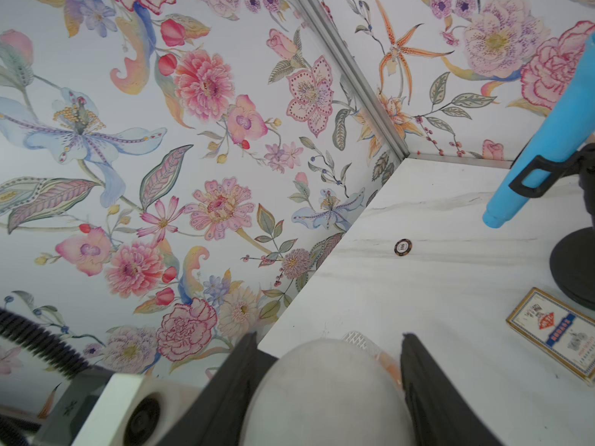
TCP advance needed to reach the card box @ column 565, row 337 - 6 in
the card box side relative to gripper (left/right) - right
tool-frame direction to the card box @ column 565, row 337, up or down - down
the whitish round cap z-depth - 3 in
